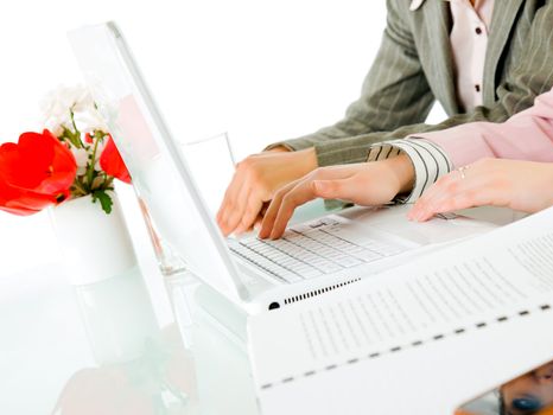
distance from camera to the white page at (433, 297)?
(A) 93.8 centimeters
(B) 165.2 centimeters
(A) 93.8 centimeters
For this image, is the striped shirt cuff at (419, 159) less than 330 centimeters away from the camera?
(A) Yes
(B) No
(A) Yes
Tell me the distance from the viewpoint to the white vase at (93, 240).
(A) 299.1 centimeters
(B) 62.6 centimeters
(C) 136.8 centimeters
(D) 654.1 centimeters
(C) 136.8 centimeters
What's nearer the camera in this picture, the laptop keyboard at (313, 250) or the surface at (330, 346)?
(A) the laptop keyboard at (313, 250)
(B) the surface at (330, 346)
(B) the surface at (330, 346)
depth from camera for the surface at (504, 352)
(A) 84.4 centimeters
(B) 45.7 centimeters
(A) 84.4 centimeters
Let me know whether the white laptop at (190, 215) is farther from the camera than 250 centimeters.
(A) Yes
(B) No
(B) No
